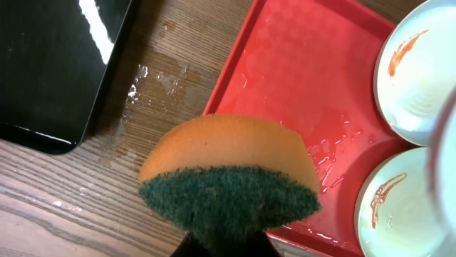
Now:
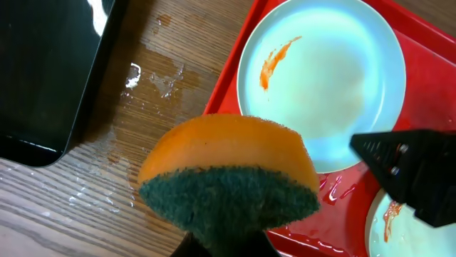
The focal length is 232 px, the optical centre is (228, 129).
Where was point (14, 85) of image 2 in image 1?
[33, 82]
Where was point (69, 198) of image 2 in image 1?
[80, 189]
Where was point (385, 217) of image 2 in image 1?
[372, 205]
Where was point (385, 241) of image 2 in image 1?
[373, 227]
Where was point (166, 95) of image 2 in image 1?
[171, 92]
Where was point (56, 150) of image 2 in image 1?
[70, 142]
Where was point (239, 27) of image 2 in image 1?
[236, 32]
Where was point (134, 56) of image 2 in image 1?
[142, 57]
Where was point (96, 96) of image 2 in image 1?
[107, 92]
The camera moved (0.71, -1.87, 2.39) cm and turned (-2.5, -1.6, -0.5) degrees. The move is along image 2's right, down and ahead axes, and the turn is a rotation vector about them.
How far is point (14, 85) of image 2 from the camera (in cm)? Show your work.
In image 1: (33, 82)
Lens distortion: small
With the camera's turn undone = (33, 82) rotated by (2.5, 1.6, 0.5) degrees = (42, 71)
Disparity in x = 42 - 14 = 28 px
Pixels from centre = 42 - 228 = -186 px
Depth = (focal length * move right - pixels from centre * move ahead) / disparity = (232 * 0.71 - (-186) * 2.39) / 28 = (164.72 - (-444.54)) / 28 = 609.26 / 28 = 21.8 cm
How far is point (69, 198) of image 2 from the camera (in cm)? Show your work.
In image 1: (80, 189)
Lens distortion: small
With the camera's turn undone = (80, 189) rotated by (2.5, 1.6, 0.5) degrees = (90, 176)
Disparity in y = 176 - 198 = -22 px
Pixels from centre = 176 - 129 = 47 px
Depth = (focal length * move down - pixels from centre * move ahead) / disparity = (232 * (-1.87) - 47 * 2.39) / (-22) = (-433.84 - 112.33) / (-22) = -546.17 / (-22) = 24.8 cm
